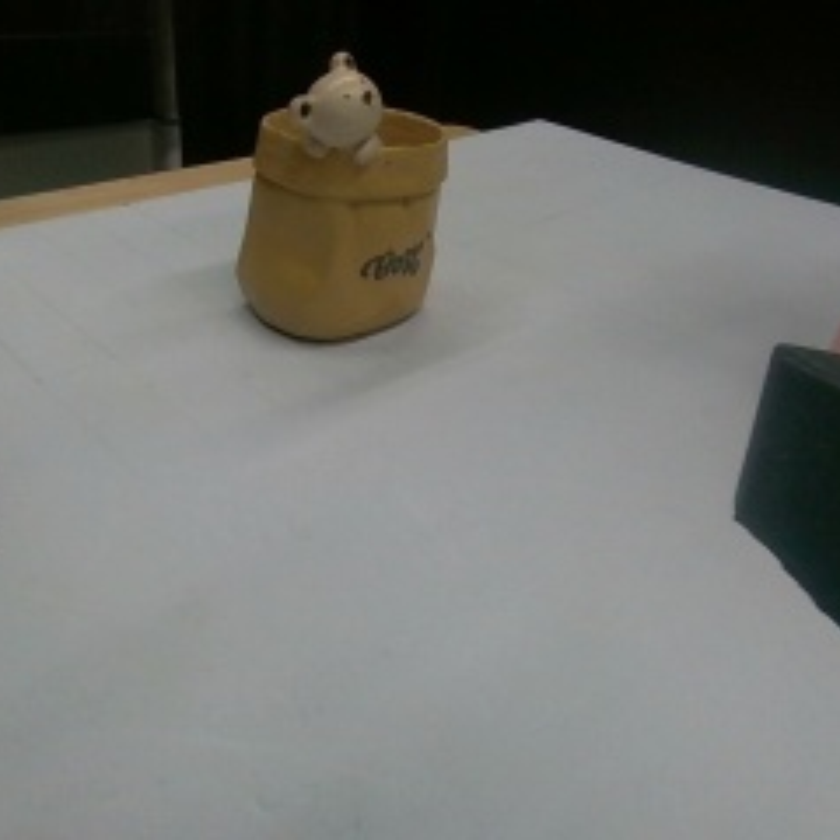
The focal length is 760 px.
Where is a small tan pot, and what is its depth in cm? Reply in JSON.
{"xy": [337, 236], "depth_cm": 28.6}
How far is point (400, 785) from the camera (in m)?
0.16
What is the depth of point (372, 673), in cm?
18.0
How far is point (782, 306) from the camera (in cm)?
37.6
